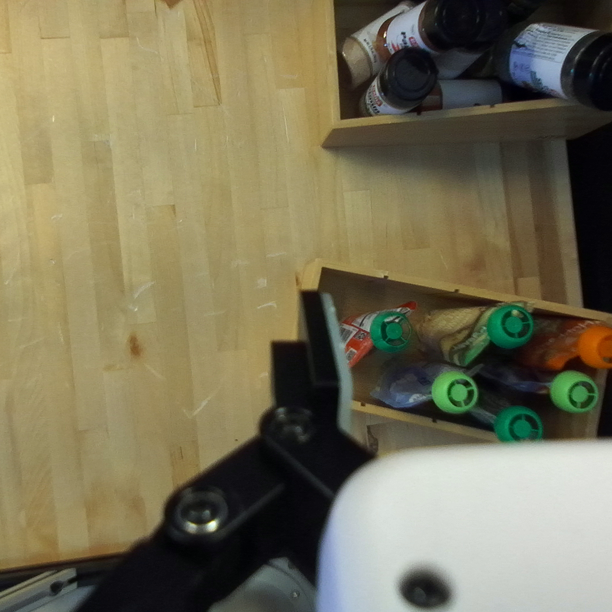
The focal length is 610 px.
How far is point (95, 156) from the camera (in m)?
0.590
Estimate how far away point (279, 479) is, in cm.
11.0
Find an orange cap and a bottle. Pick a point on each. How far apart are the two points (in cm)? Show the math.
Orange cap: pixel (603, 344), depth ~ 45.0 cm
Bottle: pixel (584, 65), depth ~ 45.4 cm
Offset across the image ~ 21.0 cm
Depth offset = 45.4 - 45.0 = 0.4 cm
Distance = sqrt(offset across the image**2 + depth offset**2) = sqrt(21.0**2 + 0.4**2) = 21.0 cm
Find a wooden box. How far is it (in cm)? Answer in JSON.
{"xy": [368, 290], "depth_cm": 60.4}
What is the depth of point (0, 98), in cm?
58.3
